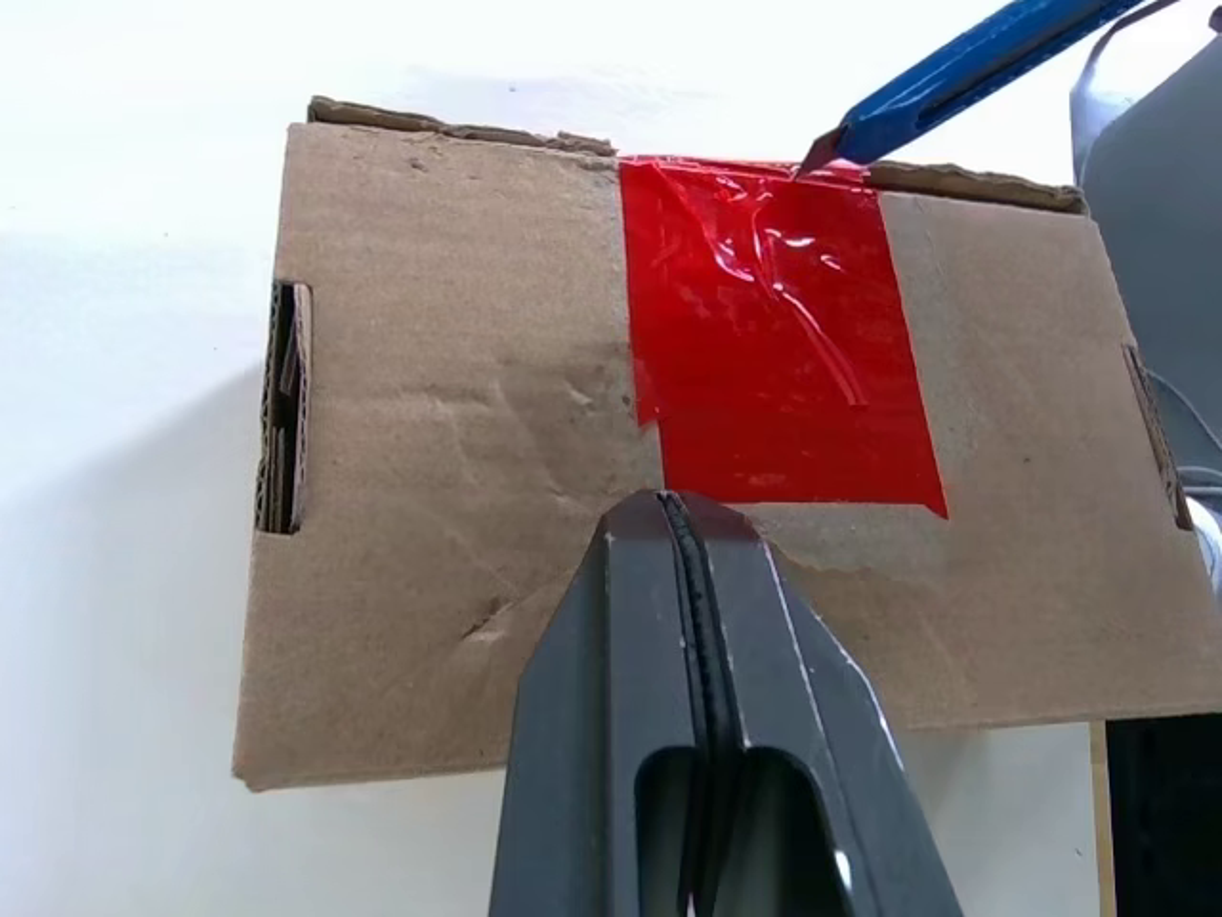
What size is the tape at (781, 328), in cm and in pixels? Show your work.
Actual span ≈ 5.6 cm
Edges: (770, 165), (793, 500)
Apparent span = √((793 − 770)² + (500 − 165)²) = 336 px
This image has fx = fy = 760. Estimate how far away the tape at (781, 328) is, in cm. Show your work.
Distance = focal length × actual span / apparent span = 760 × 5.6 / 336 = 12.7 cm
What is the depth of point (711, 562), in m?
0.07
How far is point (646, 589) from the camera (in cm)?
7.0
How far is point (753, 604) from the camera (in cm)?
7.0
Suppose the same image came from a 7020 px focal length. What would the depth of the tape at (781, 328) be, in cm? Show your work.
Distance = focal length × actual span / apparent span = 7020 × 5.6 / 336 = 117.0 cm
